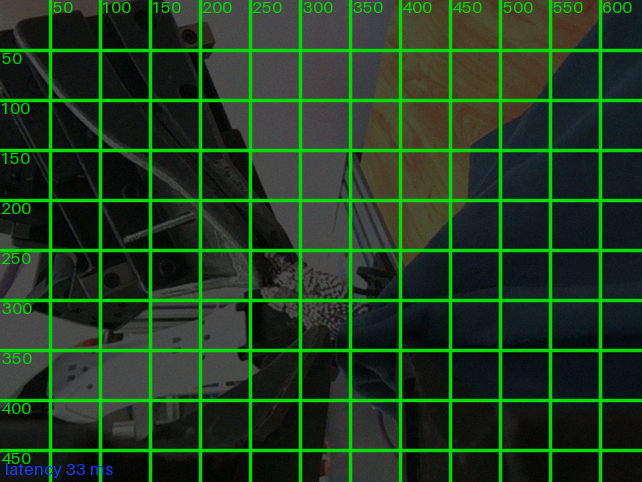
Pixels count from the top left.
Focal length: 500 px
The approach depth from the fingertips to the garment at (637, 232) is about 2.6 centimetres.
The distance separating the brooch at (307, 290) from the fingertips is 2.4 centimetres.
